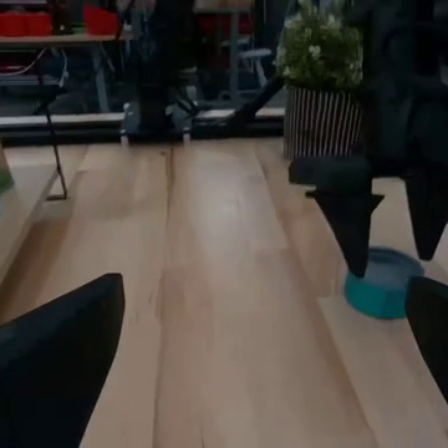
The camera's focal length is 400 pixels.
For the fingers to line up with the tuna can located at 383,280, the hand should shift 11.1 cm right.
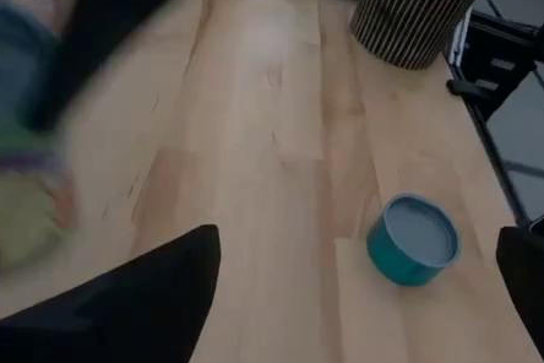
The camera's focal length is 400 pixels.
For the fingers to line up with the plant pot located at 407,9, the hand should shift 7.7 cm right.
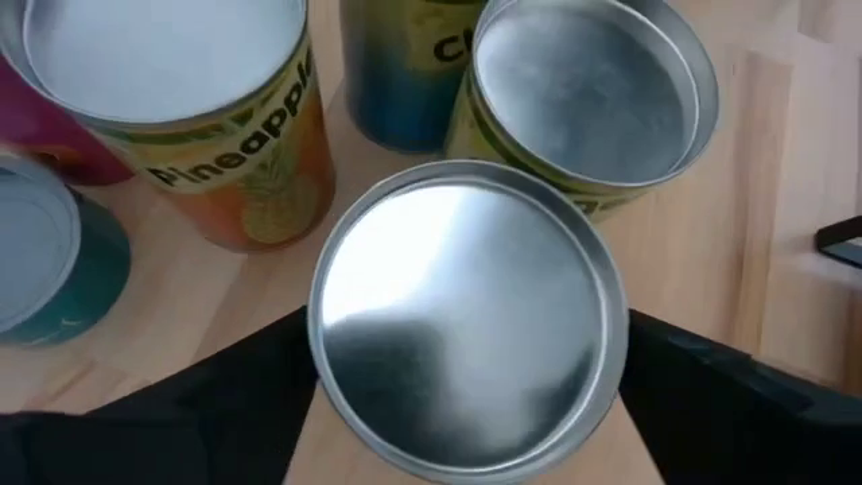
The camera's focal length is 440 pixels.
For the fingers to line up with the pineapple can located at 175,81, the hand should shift 7.0 cm left.
